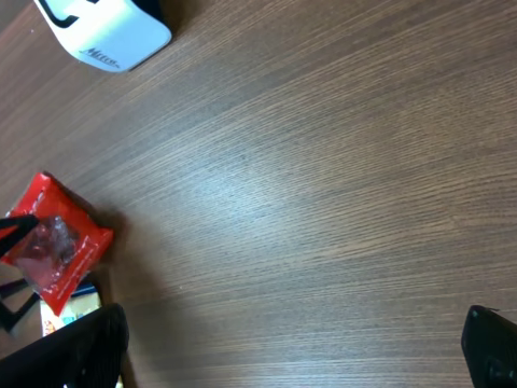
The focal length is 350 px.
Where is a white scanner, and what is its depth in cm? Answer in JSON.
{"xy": [110, 31], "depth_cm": 29.6}
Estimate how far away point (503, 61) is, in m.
0.222
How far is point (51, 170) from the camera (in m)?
0.433
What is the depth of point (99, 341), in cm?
8.2
